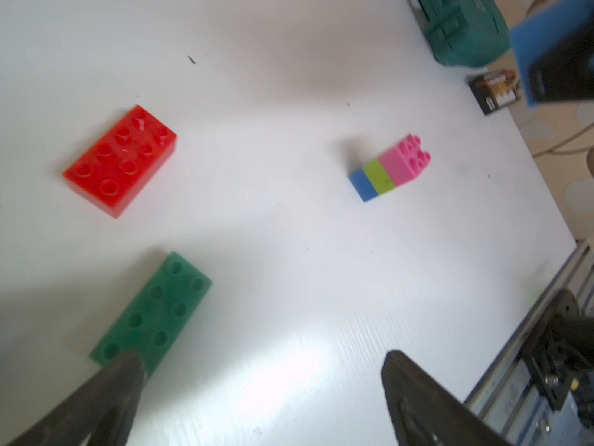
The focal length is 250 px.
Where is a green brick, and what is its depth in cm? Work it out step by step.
Position in the image: (150, 322)
Opposite edges: (130, 302), (175, 338)
Size in pixels = sqrt((175 - 130)^2 + (338 - 302)^2) = 58 px
Real size ≈ 3.0 cm
Depth = focal length * real size / size in pixels = 250 * 3.0 / 58 = 12.9 cm
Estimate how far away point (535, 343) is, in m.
0.306
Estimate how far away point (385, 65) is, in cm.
34.3
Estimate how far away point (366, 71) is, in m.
0.320
